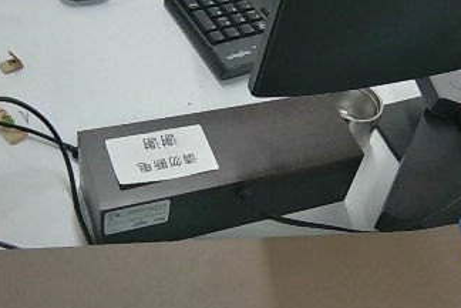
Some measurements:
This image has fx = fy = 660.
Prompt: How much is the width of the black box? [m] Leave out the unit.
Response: 0.101

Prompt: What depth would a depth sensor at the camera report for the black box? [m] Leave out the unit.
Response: 0.533

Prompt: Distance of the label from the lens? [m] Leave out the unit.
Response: 0.522

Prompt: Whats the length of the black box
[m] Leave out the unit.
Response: 0.231

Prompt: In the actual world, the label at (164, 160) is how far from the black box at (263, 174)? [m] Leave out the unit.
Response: 0.080

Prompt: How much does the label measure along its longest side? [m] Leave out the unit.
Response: 0.080

